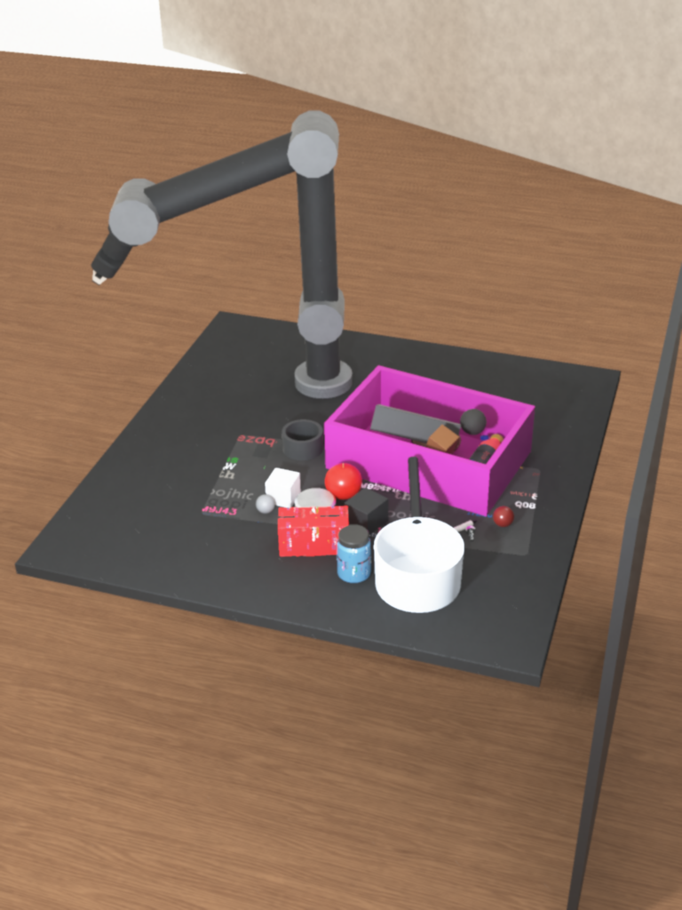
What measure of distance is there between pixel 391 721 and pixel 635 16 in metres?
3.551

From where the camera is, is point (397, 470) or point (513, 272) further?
point (513, 272)

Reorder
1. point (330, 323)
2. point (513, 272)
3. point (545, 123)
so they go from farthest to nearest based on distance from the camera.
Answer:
point (545, 123)
point (513, 272)
point (330, 323)

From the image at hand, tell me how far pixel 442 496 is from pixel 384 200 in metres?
3.316

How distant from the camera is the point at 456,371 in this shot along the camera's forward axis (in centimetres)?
303.9

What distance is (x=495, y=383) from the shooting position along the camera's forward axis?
2994 mm

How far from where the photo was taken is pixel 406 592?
2.324m

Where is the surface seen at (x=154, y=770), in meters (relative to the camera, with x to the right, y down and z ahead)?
(-0.454, 0.768, 3.024)

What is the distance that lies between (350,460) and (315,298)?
0.403 metres

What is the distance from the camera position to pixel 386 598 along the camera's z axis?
236.7 centimetres

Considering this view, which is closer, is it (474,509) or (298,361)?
(474,509)

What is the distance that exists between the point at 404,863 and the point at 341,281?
9.133 feet

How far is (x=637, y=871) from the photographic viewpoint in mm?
2769

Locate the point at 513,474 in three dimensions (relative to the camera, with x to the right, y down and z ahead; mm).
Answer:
(374, 43, 2686)

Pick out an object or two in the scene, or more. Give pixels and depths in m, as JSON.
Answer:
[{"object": "pot", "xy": [418, 555], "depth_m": 2.476}]

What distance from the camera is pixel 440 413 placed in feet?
9.229

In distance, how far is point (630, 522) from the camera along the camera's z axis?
76.59 inches

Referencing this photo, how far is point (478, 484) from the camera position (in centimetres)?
254.4
